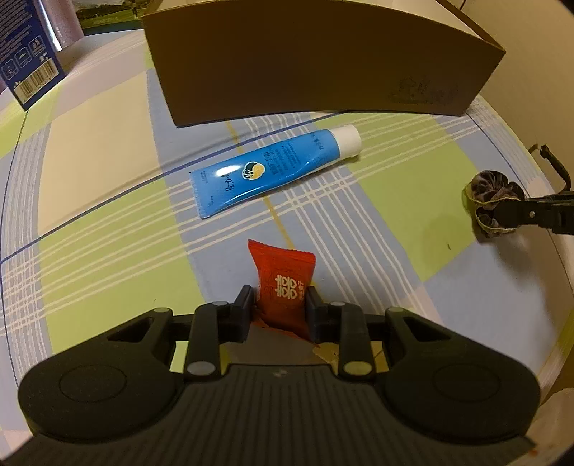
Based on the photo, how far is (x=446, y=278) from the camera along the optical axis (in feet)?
0.599

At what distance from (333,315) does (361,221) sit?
0.112 metres

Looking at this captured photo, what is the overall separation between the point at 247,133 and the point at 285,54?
80 millimetres

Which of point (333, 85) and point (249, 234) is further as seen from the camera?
point (333, 85)

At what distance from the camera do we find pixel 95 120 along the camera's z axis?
9.17 inches

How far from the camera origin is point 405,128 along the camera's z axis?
246mm

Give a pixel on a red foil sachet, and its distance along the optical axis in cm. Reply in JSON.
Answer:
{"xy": [283, 283], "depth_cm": 14.4}

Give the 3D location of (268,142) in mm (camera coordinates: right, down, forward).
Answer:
(-10, -74, 226)

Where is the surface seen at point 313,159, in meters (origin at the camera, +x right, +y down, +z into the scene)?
(0.025, -0.052, 0.199)

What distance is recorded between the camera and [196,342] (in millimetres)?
72

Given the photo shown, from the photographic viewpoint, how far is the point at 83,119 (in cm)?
23.4

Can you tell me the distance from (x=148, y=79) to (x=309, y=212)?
0.254 metres

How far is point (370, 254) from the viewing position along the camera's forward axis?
19.0 centimetres

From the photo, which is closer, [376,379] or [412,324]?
[376,379]

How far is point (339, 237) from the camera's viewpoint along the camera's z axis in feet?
0.638

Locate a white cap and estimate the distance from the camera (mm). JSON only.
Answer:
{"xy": [349, 141], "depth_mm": 200}

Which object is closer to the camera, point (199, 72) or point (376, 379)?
point (376, 379)

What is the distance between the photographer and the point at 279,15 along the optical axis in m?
0.142

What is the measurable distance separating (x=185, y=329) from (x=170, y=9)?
0.614 ft
